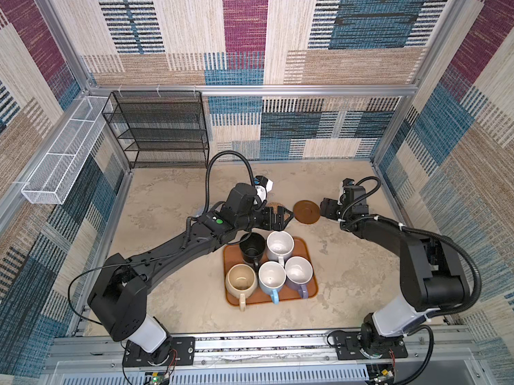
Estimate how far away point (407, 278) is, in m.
0.497
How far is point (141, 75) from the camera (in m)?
0.922
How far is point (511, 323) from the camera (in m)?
0.653
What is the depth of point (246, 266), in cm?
81.9
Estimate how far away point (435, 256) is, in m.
0.519
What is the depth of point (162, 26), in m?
0.797
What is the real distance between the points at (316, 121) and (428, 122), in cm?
39.6
